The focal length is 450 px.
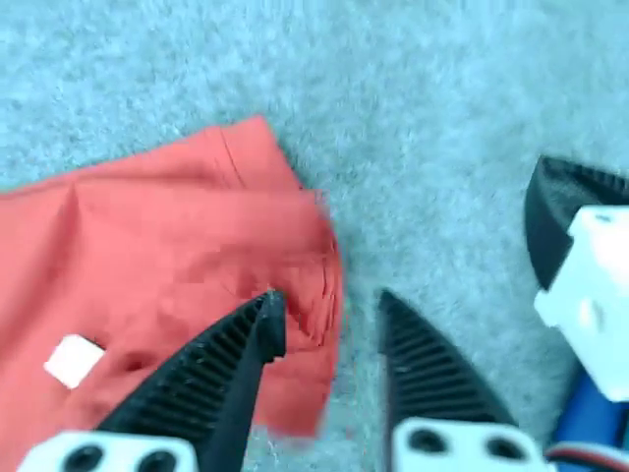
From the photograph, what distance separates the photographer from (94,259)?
20.2cm

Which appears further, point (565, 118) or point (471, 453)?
point (565, 118)

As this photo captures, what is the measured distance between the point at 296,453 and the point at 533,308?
151 millimetres

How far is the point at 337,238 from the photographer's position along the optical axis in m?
0.229

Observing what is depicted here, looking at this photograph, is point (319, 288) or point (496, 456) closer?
point (496, 456)

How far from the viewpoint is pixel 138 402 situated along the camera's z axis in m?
0.085

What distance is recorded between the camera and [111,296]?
0.202m

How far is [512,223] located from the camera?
0.253 m

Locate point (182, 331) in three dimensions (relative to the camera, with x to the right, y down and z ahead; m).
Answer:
(-0.055, 0.046, 0.205)

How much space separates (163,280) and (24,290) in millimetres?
58

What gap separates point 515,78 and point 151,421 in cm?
26.5

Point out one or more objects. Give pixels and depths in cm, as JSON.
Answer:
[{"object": "red shirt", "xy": [148, 256], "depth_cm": 20.7}, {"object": "white tag", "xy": [74, 359], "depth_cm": 19.6}]

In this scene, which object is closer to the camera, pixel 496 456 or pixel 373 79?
pixel 496 456

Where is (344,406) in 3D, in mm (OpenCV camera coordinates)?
(21, 87, 222)

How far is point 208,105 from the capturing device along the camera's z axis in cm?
22.0

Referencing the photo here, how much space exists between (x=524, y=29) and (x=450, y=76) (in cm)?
6.0

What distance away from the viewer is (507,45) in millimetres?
262

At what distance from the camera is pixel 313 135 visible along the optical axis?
23.0 cm
